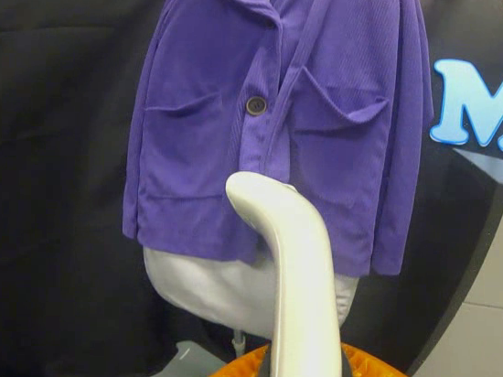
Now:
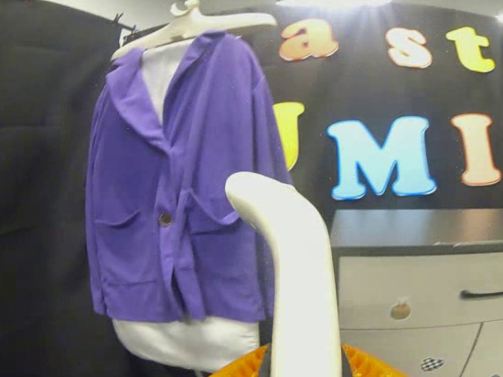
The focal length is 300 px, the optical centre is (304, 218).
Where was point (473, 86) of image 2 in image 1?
out of view
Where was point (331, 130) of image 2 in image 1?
[439, 65]
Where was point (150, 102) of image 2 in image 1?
out of view
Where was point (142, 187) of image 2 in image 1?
[225, 65]
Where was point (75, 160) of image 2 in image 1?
[133, 65]
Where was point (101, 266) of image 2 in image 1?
[143, 170]
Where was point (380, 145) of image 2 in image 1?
[492, 93]
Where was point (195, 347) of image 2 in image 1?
[256, 301]
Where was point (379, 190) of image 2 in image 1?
[483, 141]
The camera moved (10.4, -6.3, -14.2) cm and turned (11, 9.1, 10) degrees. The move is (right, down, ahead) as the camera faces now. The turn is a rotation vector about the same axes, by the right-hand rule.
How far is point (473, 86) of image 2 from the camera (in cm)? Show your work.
Match in image 1: out of view, so can't triangulate
Depth by eye ≈ 87.1 cm
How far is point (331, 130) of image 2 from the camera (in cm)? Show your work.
Match in image 1: (439, 65)
Lens distortion: too large to triangulate
Depth by eye ≈ 98.1 cm
